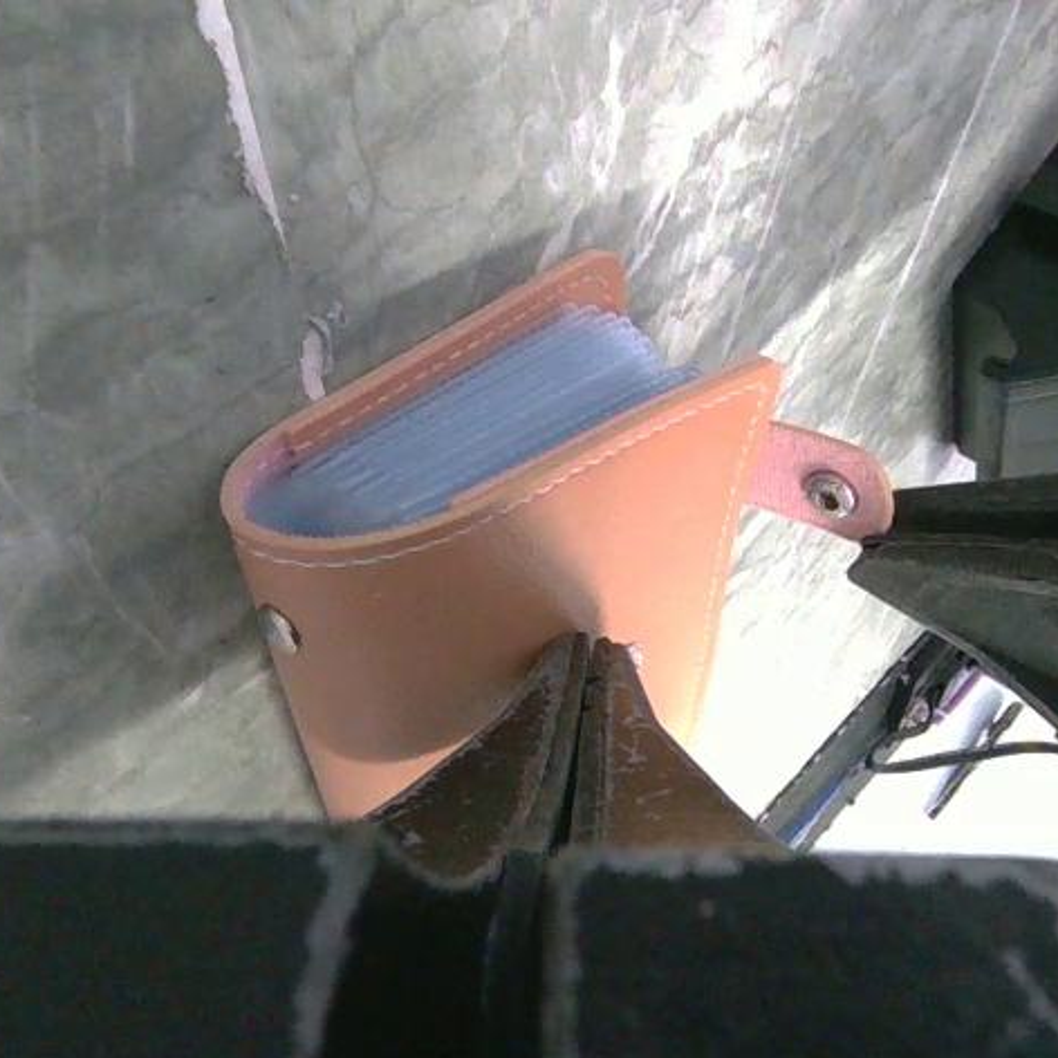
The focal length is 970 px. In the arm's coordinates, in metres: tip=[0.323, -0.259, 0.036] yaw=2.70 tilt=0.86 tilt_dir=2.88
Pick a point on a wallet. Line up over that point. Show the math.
Wallet: at (418, 595)
Going straight down, the gripper lands at: (466, 570)
Offset right in the picture ≈ -0.026 m
Offset up in the picture ≈ 0.031 m (measured in the arm's xy plane; from this camera angle, the point appears below the landing spot)
Picture right, in the arm's axes = (cos(yaw), sin(yaw)) = (cos(2.70), sin(2.70)) = (-0.904, 0.427)
Picture up, in the arm's axes = (-sin(yaw), cos(yaw)) = (-0.427, -0.904)
Move = offset right × picture right + offset up × picture up = -0.026 × (-0.904, 0.427) + 0.031 × (-0.427, -0.904) = (0.010, -0.039) m
Goal = tip + move = (0.323, -0.259) + (0.010, -0.039) = (0.333, -0.298) m
Distance to move = √(0.010² + (-0.039)²) = 0.040 m
Already lined up (within 0.02 m)? 0.040 ≥ 0.02, so no
